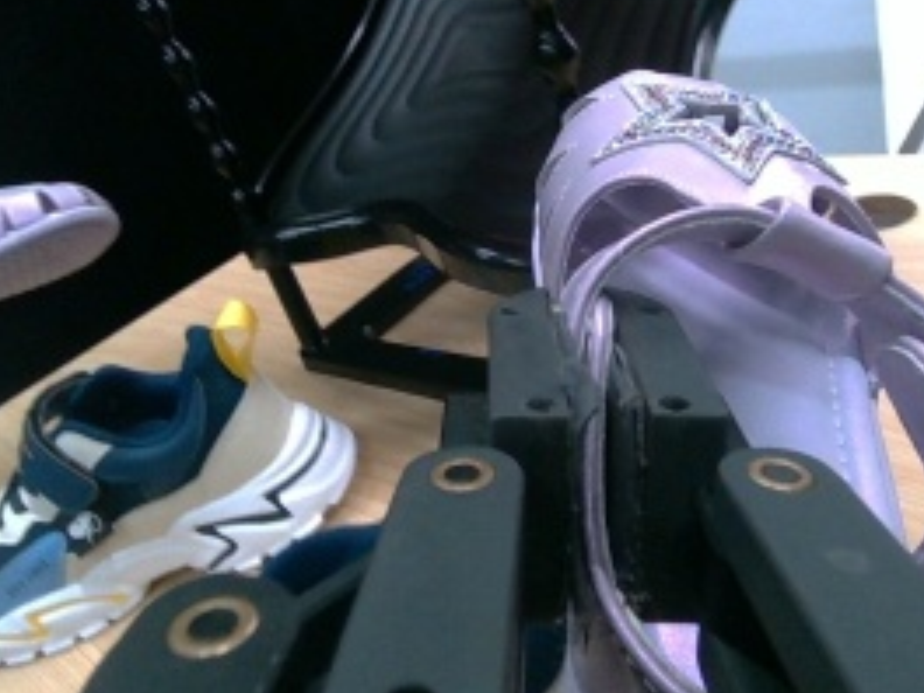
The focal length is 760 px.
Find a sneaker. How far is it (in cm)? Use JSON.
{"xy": [183, 470], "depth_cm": 32.8}
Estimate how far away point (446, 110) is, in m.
0.42
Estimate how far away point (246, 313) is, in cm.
33.9
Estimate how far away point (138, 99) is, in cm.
125.5
